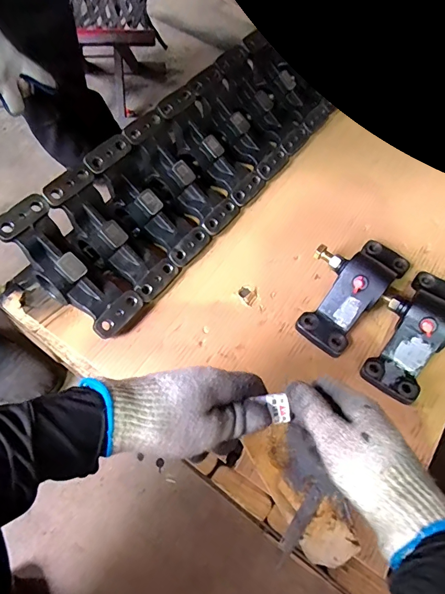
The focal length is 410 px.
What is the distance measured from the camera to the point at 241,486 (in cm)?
52.1

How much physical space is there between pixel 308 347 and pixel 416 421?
0.17 meters

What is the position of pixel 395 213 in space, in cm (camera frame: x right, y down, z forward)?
(31.4, -15.1, 74.0)

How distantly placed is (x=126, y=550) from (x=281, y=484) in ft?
0.84

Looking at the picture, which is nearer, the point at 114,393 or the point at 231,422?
the point at 114,393

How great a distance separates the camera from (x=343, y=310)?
0.60 m

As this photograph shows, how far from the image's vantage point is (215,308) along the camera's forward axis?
645 mm

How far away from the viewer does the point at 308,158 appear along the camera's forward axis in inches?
31.40

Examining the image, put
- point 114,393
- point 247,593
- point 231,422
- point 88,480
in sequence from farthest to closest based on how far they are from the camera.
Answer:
point 88,480 → point 247,593 → point 231,422 → point 114,393

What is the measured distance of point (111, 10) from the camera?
2.955ft

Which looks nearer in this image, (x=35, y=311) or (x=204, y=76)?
(x=35, y=311)

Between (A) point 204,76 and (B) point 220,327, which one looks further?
(A) point 204,76

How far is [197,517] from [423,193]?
0.69 metres

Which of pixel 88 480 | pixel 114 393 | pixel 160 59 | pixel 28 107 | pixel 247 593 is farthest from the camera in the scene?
pixel 160 59

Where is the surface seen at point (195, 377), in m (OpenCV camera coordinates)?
(-0.023, 0.066, 0.335)

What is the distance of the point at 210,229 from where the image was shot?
2.287 feet

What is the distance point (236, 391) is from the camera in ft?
1.15

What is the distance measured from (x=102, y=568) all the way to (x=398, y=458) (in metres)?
0.48

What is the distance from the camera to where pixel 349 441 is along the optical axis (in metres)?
0.30

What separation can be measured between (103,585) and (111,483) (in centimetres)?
12.9

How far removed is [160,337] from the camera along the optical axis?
617mm

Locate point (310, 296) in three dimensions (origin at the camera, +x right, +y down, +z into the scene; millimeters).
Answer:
(142, -1, 653)
